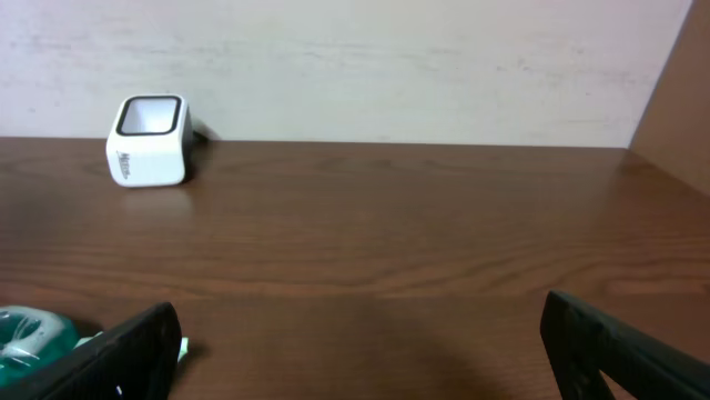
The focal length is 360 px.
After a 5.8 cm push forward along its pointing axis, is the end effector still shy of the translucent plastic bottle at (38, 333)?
yes
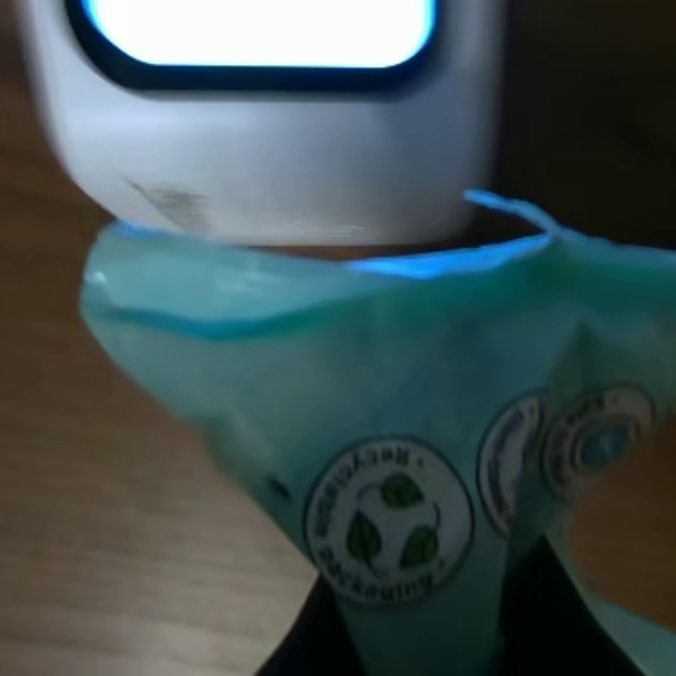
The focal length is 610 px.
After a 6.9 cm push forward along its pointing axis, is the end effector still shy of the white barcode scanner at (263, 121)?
no
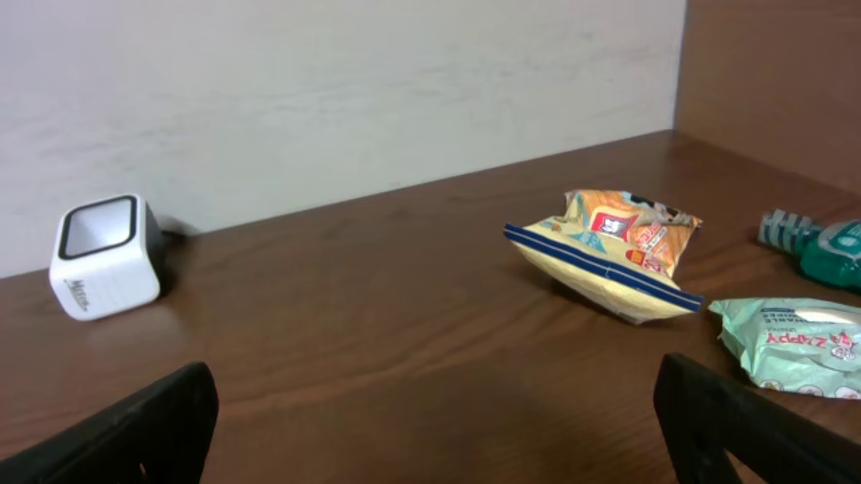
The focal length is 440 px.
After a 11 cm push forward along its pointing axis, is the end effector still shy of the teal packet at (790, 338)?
yes
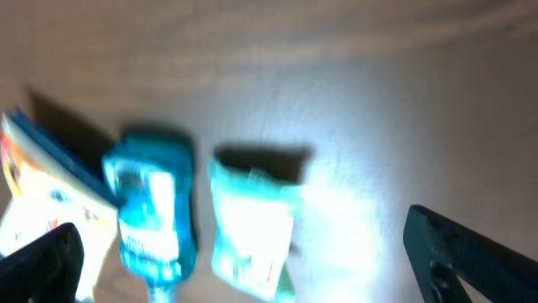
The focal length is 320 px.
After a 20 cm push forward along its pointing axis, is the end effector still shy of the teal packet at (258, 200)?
no
